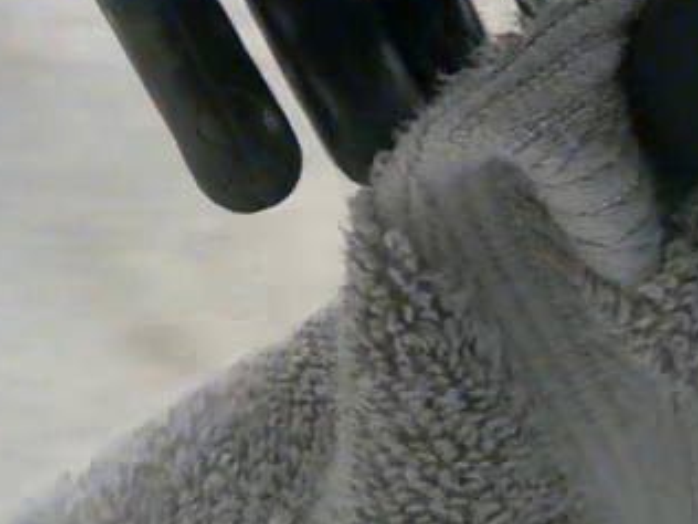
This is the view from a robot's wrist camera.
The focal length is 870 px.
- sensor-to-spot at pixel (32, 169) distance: 0.61 meters.
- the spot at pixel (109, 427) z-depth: 0.63 meters.
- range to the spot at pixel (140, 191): 0.64 meters.
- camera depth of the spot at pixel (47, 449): 0.62 meters.
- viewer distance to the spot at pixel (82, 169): 0.63 meters.
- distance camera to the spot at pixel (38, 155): 0.62 meters.
